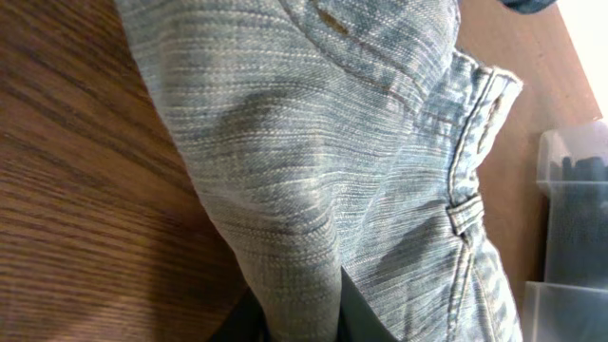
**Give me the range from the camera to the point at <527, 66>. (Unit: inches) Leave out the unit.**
12.8

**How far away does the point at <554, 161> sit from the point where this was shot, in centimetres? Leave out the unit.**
31.5

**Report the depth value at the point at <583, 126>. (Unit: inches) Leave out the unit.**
12.1

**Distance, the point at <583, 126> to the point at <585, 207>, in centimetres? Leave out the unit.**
8.4

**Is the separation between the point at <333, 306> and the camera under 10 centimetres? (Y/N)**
Y

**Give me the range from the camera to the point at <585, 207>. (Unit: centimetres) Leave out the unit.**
28.8

